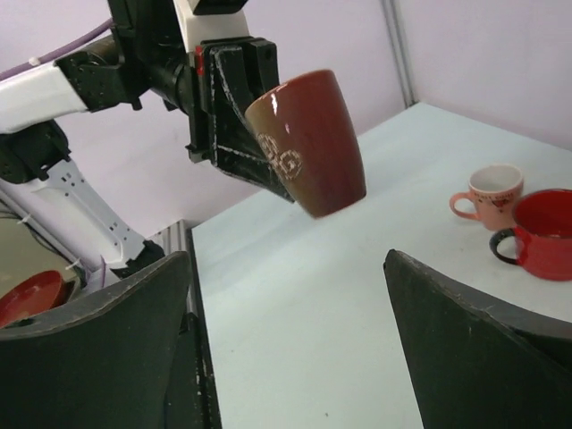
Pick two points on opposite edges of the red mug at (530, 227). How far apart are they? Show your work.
True size ≈ 10.3 cm
Opposite edges: (530, 194), (530, 273)
Apparent size = 273 - 194 = 79 px
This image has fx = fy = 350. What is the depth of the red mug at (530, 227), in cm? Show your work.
Distance = focal length × true size / apparent size = 350 × 10.3 / 79 = 45.6 cm
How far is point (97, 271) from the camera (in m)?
0.94
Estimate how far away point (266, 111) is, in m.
0.22
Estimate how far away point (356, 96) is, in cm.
94.3
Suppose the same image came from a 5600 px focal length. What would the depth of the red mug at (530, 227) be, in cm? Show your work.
Distance = focal length × true size / apparent size = 5600 × 10.3 / 79 = 730.1 cm
